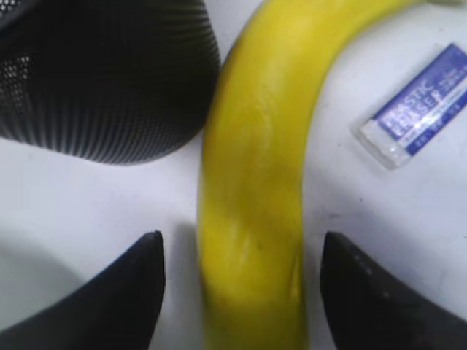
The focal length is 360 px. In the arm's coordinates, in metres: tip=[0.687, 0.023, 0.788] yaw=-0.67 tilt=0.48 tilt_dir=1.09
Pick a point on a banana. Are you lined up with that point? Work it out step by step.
Banana: at (255, 183)
Spot straight below the gripper: (241, 267)
Gap right in the image ≈ 0.005 m
Gap up in the image ≈ 0.027 m
Image right, in the arm's axes = (cos(yaw), sin(yaw)) = (cos(-0.67), sin(-0.67)) = (0.784, -0.621)
Image up, in the arm's axes = (-sin(yaw), cos(yaw)) = (0.621, 0.784)
Move = gap right × image right + gap up × image up = 0.005 × (0.784, -0.621) + 0.027 × (0.621, 0.784) = (0.021, 0.018) m
New position = tip + move = (0.687, 0.023) + (0.021, 0.018) = (0.708, 0.041) m
Distance to move = √(0.021² + 0.018²) = 0.028 m
Lined up (within 0.02 m)? 0.028 ≥ 0.02, so no
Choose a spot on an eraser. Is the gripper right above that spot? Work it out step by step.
Eraser: at (415, 107)
Spot straight below the gripper: (241, 267)
Gap right in the image ≈ 0.062 m
Gap up in the image ≈ 0.057 m
Image right, in the arm's axes = (cos(yaw), sin(yaw)) = (cos(-0.67), sin(-0.67)) = (0.784, -0.621)
Image up, in the arm's axes = (-sin(yaw), cos(yaw)) = (0.621, 0.784)
Move = gap right × image right + gap up × image up = 0.062 × (0.784, -0.621) + 0.057 × (0.621, 0.784) = (0.084, 0.006) m
New position = tip + move = (0.687, 0.023) + (0.084, 0.006) = (0.771, 0.029) m
Distance to move = √(0.084² + 0.006²) = 0.084 m
Lined up (within 0.02 m)? 0.084 ≥ 0.02, so no
